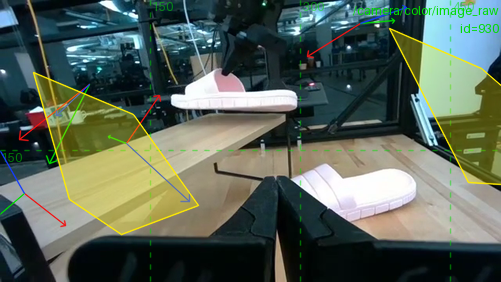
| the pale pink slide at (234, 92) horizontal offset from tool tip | Left by 0.044 m. |
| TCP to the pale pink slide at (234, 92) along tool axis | 0.357 m. |
